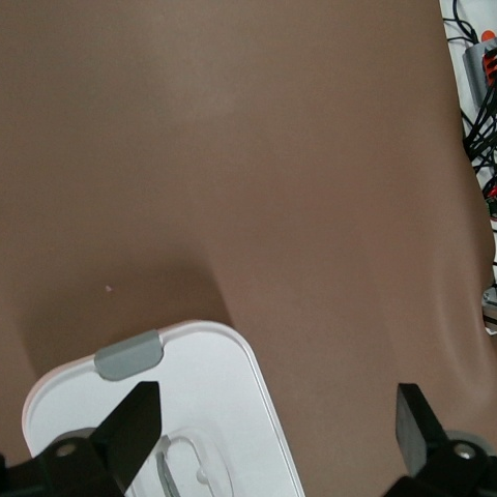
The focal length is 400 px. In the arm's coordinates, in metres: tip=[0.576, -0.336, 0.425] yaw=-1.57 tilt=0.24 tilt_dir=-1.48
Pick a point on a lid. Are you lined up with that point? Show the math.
Lid: at (223, 447)
Spot straight below the gripper: (225, 278)
Gap right in the picture: about -0.016 m
Gap up in the picture: about -0.167 m
Picture right, in the arm's axes = (cos(yaw), sin(yaw)) = (cos(-1.57), sin(-1.57)) = (0.001, -1.000)
Picture up, in the arm's axes = (-sin(yaw), cos(yaw)) = (1.000, 0.001)
Move = gap right * picture right + gap up * picture up = -0.016 * (0.001, -1.000) + (-0.167) * (1.000, 0.001) = (-0.167, 0.016) m
Goal = tip + move = (0.576, -0.336) + (-0.167, 0.016) = (0.409, -0.320) m
Length of the move = sqrt((-0.167)^2 + 0.016^2) = 0.168 m
Lined up (within 0.02 m)? 0.168 >= 0.02, so no
